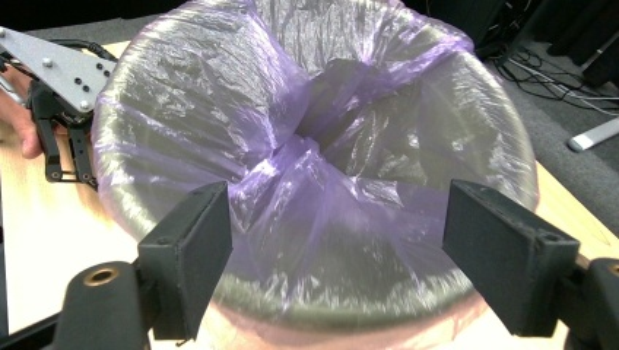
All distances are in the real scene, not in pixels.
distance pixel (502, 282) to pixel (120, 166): 150 millimeters
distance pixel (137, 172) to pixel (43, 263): 233 millimeters
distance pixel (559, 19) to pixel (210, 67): 2230 millimeters
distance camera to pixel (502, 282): 74 millimeters
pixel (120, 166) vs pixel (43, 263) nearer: pixel (120, 166)
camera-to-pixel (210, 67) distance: 182 millimeters
